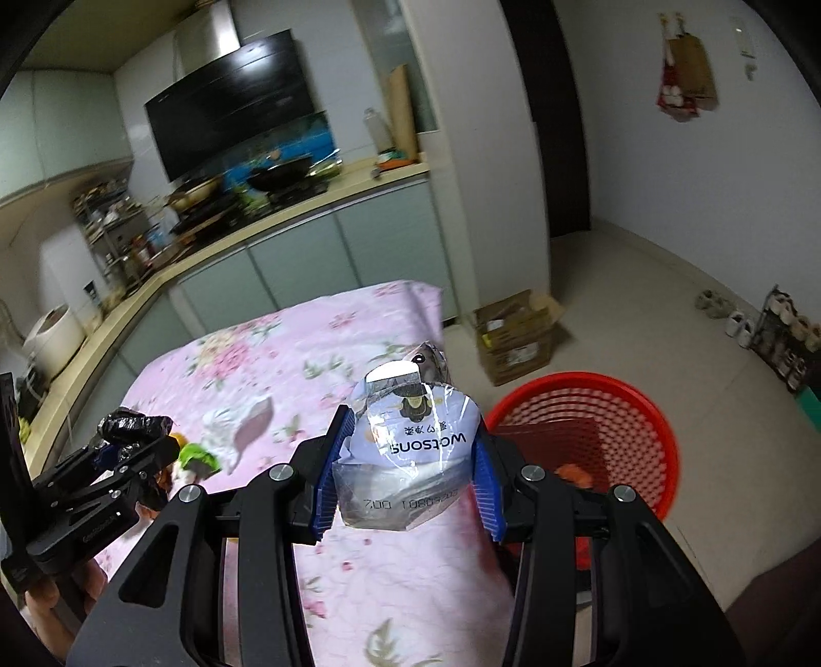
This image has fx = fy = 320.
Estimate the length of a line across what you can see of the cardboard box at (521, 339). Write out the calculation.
Real size ≈ 29.9 cm
Opposite edges: (505, 298), (534, 371)
Size in the image = √((534 − 505)² + (371 − 298)²) = 79 px
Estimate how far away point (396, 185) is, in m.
1.08
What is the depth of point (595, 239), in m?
1.85
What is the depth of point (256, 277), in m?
1.14
